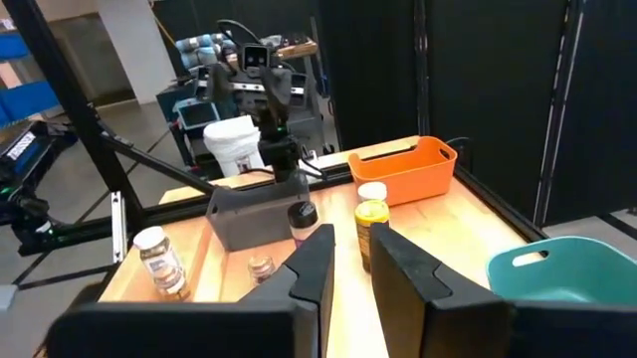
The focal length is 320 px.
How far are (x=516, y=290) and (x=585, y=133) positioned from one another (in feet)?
4.658

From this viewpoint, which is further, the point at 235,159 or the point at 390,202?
the point at 235,159

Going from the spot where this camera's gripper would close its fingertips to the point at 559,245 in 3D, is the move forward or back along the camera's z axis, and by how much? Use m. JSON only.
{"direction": "forward", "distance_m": 0.275}

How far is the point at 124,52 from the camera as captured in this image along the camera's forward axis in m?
4.638

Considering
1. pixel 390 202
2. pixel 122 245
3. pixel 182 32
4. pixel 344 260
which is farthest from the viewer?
pixel 182 32

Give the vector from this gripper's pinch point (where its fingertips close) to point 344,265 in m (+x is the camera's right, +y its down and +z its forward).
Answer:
(0.029, 0.120, 0.418)

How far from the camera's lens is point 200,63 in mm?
2554

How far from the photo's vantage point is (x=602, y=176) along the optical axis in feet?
5.005

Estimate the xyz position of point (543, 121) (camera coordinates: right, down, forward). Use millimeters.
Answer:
(962, -254, 1377)

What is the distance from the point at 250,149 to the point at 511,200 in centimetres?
157.9

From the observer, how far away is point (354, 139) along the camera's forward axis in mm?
1618

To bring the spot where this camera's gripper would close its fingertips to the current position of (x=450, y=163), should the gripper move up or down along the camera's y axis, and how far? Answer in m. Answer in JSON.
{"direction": "up", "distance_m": 0.051}

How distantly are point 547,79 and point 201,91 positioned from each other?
54.38 inches

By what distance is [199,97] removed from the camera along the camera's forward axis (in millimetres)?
525

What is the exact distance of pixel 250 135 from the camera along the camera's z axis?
2159 millimetres

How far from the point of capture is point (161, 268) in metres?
0.515

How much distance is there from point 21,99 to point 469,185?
169.32 inches

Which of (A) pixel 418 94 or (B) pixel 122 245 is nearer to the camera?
(B) pixel 122 245

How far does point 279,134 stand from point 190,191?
0.360m

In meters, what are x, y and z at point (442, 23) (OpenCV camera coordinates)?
(0.460, -0.597, 1.211)

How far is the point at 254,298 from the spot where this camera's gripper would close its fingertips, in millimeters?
55

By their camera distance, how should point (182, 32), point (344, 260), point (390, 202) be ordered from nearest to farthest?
point (344, 260), point (390, 202), point (182, 32)

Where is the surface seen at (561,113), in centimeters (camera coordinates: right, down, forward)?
(103.0, -28.6, 136.4)

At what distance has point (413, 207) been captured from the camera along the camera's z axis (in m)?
0.630

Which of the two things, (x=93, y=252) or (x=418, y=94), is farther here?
(x=93, y=252)

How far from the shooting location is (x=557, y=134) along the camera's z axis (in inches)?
55.33

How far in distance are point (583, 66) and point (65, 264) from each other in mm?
3130
